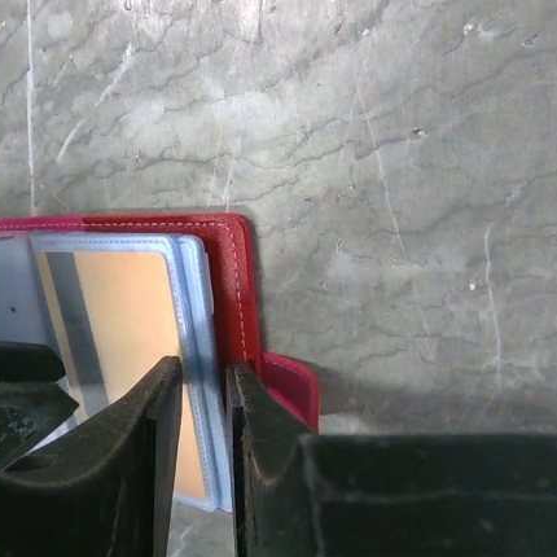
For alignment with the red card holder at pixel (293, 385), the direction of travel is right.
